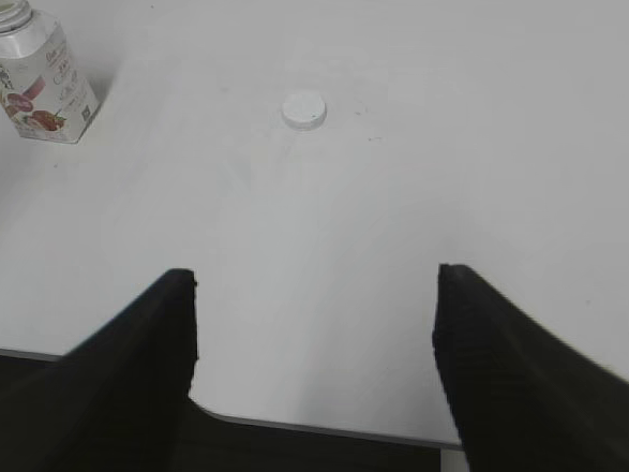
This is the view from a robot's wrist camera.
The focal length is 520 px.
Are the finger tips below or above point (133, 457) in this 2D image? Above
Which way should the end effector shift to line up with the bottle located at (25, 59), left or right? Left
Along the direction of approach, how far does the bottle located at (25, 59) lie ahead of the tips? Approx. 31.2 cm
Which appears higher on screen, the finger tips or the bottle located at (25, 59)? The bottle located at (25, 59)
